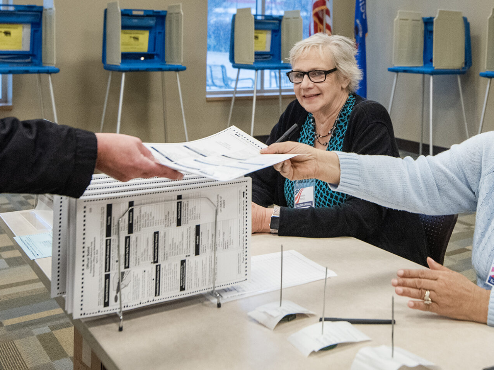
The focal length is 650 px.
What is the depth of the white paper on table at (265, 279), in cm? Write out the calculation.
Opposite edges: (218, 290), (323, 267)
Actual size ≈ 24.3 cm
Apparent size = sqrt((323 - 218)^2 + (290 - 267)^2) = 107 px
Depth = focal length * actual size / apparent size = 650 * 24.3 / 107 = 147.6 cm
